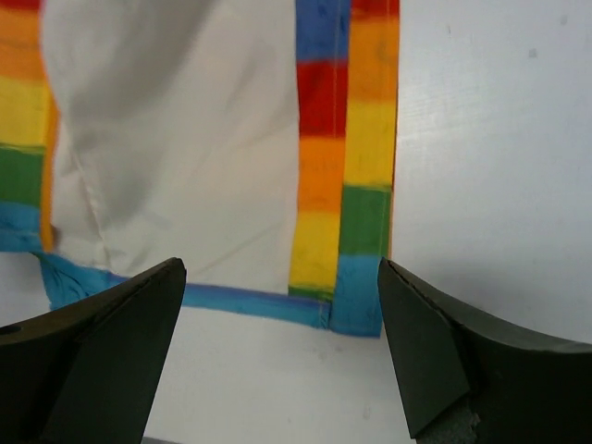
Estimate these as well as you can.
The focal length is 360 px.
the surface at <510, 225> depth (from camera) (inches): 9.1
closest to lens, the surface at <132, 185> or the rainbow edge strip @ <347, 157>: rainbow edge strip @ <347, 157>
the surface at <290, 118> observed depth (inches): 10.9
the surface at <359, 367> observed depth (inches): 10.9
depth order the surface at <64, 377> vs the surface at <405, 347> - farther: surface at <405, 347>
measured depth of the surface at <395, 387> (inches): 10.5
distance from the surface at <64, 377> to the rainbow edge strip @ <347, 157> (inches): 8.8
